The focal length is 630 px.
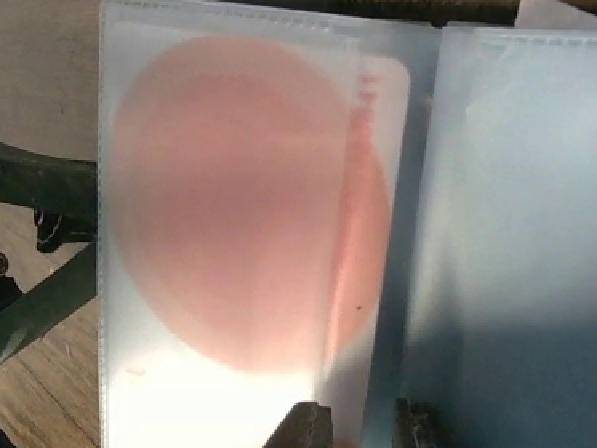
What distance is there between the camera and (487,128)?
7.2 cm

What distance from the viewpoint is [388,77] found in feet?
0.275

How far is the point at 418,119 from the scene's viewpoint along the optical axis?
8.2cm

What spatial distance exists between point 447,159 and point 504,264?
0.015m

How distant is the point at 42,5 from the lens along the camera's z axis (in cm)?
19.5

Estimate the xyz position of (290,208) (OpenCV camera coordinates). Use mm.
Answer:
(-1, -2, 99)

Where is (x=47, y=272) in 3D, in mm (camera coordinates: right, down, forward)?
(-85, 16, 219)

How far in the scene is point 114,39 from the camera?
0.406 feet

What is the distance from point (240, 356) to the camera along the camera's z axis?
114mm

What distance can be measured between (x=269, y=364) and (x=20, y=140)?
156 mm

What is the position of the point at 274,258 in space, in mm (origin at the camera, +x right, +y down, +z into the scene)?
(-4, 6, 104)

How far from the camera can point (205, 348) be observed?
12.1 cm

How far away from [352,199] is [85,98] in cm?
11.7

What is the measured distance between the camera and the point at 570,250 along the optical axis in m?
0.067

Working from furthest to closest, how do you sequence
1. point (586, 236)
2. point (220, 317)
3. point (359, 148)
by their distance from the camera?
point (220, 317) → point (359, 148) → point (586, 236)

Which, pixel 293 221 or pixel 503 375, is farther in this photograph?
pixel 293 221

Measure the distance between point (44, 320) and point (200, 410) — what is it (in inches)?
1.92

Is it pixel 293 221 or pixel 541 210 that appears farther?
pixel 293 221

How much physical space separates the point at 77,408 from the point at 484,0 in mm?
188

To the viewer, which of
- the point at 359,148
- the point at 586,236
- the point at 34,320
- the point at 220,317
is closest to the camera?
the point at 586,236

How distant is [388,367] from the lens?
9.2cm

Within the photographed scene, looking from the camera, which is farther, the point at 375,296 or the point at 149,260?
the point at 149,260
